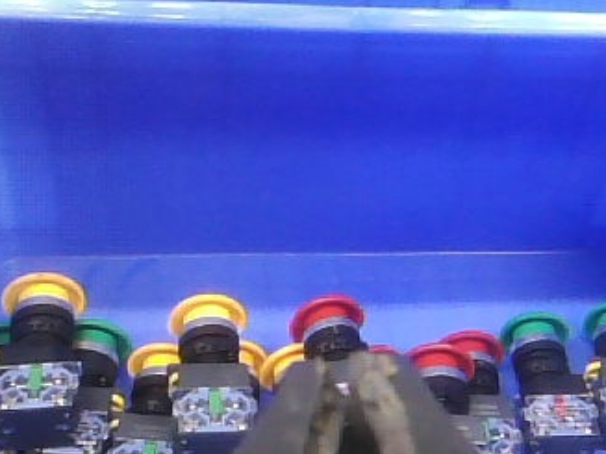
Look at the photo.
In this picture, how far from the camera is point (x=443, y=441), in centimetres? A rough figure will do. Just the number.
10
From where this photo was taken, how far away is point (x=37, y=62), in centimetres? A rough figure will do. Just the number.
46
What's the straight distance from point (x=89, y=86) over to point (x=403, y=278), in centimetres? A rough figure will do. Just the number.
22
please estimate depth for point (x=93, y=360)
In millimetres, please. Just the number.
451
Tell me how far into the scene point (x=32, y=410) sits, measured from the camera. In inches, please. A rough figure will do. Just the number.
16
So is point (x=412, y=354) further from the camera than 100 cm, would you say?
No
